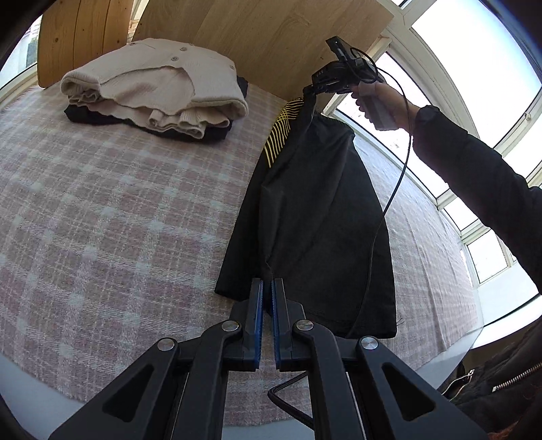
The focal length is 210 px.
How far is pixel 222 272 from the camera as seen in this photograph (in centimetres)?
14.9

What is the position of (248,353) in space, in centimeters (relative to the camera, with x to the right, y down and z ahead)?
(-0.7, 4.3, 6.3)

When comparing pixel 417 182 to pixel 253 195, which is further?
pixel 417 182

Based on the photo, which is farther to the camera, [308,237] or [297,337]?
[308,237]

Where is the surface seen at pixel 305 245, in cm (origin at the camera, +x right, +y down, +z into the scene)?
(3.7, 1.5, 20.3)

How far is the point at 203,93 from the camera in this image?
186 millimetres

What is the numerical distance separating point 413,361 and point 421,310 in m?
0.10

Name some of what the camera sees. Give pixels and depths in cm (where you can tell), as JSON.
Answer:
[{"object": "plaid blanket", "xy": [102, 210], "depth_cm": 12.1}, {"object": "folded cream cardigan", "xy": [156, 85], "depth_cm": 17.8}, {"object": "black cable", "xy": [390, 203]}, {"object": "wooden panel", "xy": [271, 34]}]

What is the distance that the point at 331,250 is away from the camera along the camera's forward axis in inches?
8.68

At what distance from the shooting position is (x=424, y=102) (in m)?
0.46

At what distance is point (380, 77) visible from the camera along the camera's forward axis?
0.23 meters

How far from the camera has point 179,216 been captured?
0.15m

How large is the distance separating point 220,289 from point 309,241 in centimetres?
10.5

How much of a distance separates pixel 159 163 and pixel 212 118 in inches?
3.09

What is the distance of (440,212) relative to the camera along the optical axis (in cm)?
82.3

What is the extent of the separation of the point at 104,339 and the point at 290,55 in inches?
21.54

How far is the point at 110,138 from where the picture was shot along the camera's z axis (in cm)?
15.2
